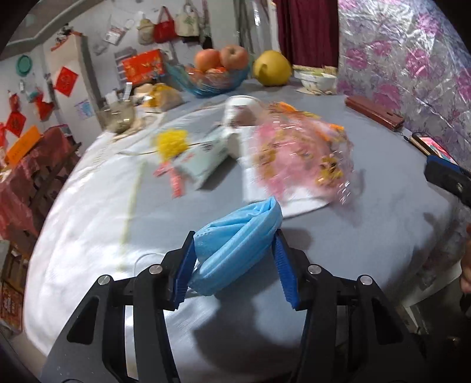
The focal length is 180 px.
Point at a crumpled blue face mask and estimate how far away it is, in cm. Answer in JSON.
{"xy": [235, 250], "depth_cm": 9.5}
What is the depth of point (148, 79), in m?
1.55
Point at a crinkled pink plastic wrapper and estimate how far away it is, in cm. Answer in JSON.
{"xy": [300, 153], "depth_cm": 14.5}
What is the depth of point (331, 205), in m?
0.15
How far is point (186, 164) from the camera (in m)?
0.18
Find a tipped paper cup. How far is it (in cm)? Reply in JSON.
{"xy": [241, 112], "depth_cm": 21.1}
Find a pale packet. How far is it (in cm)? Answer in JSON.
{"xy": [203, 159], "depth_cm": 18.5}
